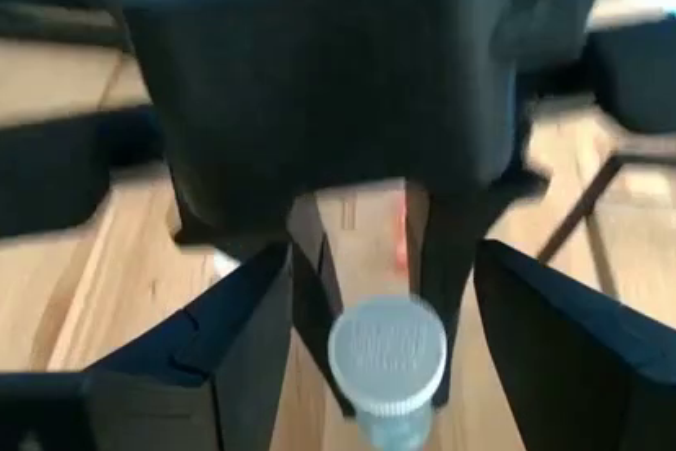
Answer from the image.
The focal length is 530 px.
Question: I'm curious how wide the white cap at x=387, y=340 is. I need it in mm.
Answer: 27

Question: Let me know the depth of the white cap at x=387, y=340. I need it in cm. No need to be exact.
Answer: 12

